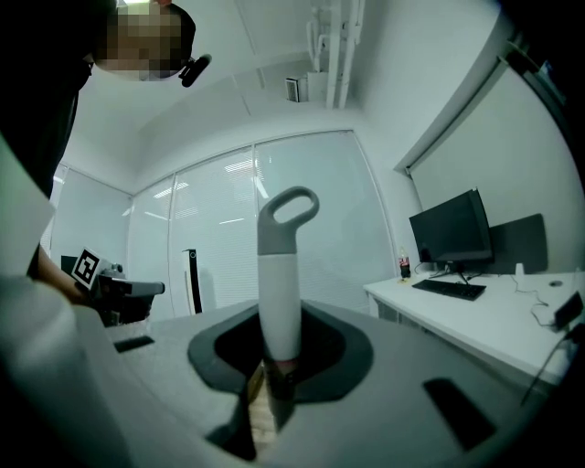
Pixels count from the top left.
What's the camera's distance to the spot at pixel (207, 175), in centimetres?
138 cm

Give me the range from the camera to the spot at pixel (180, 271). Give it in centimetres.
125 cm

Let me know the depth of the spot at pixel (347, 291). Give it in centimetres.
105 cm

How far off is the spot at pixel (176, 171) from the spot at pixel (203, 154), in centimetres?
45 cm

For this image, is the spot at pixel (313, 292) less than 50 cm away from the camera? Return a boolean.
False

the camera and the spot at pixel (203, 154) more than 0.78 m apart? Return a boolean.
True

